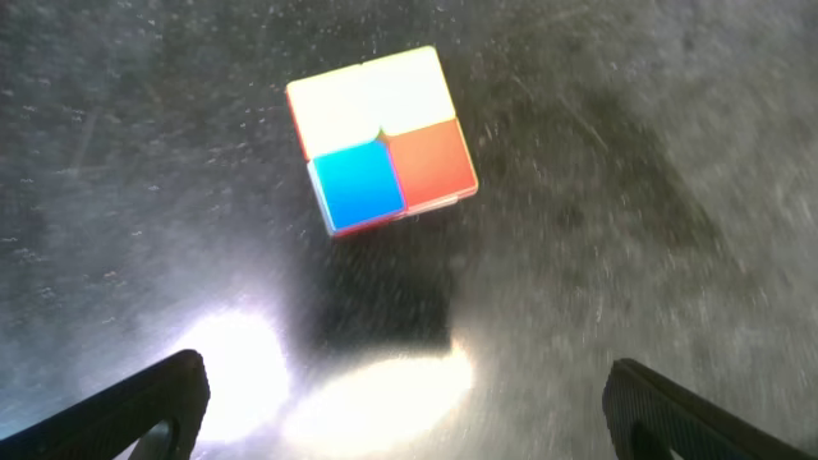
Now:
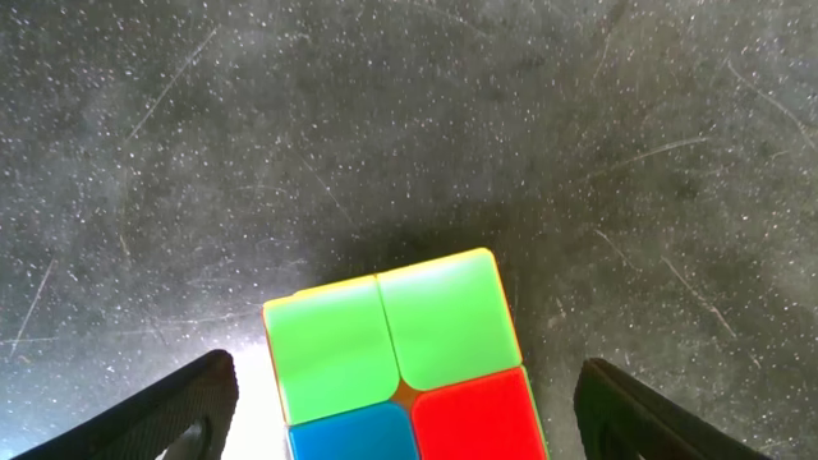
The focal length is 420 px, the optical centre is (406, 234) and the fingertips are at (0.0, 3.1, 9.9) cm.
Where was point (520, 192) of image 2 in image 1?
[457, 49]
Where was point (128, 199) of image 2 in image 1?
[153, 58]
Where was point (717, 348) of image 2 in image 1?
[595, 156]
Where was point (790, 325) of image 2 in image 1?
[642, 140]
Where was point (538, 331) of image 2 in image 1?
[473, 147]
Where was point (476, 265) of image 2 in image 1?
[425, 56]
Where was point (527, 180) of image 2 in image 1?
[461, 40]
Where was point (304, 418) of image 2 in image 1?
[321, 152]
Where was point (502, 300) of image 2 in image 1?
[442, 78]
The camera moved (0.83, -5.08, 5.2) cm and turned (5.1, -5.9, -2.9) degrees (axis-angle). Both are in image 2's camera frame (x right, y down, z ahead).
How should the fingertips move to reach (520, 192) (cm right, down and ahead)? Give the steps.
Same point in image 1: (457, 49)
Lens distortion: small
Corrected for the turn = (457, 49) rotated by (-5.1, 5.9, 2.9) degrees = (507, 93)
Disparity in y = 93 - 192 = -99 px
Pixels from centre = 93 - 234 = -141 px
Depth = (focal length * move down - pixels from centre * move ahead) / disparity = (420 * (-5.08) - (-141) * 5.2) / (-99) = (-2133.6 - (-733.2)) / (-99) = -1400.4 / (-99) = 14.1 cm
Right of the camera = (x - centre x) * depth / focal length = (520 - 406) * 14.1 / 420 = 3.8 cm
Down from the camera = (y - centre y) * depth / focal length = (192 - 234) * 14.1 / 420 = -1.4 cm
From the fingertips = (right, down, depth) - fingertips = (3.8, -1.4, 14.1) - (0.0, 3.1, 9.9) = (3.8, -4.5, 4.2) cm
Between the fingers? no
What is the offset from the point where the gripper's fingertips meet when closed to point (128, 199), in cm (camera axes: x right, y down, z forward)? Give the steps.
Same point in image 1: (153, 58)
Lens distortion: small
Corrected for the turn = (153, 58) rotated by (-5.1, 5.9, 2.9) degrees = (223, 98)
Disparity in y = 98 - 199 = -101 px
Pixels from centre = 98 - 234 = -136 px
Depth = (focal length * move down - pixels from centre * move ahead) / disparity = (420 * (-5.08) - (-136) * 5.2) / (-101) = (-2133.6 - (-707.2)) / (-101) = -1426.4 / (-101) = 14.1 cm
Right of the camera = (x - centre x) * depth / focal length = (128 - 406) * 14.1 / 420 = -9.3 cm
Down from the camera = (y - centre y) * depth / focal length = (199 - 234) * 14.1 / 420 = -1.2 cm
From the fingertips = (right, down, depth) - fingertips = (-9.3, -1.2, 14.1) - (0.0, 3.1, 9.9) = (-9.3, -4.3, 4.2) cm
Between the fingers? no
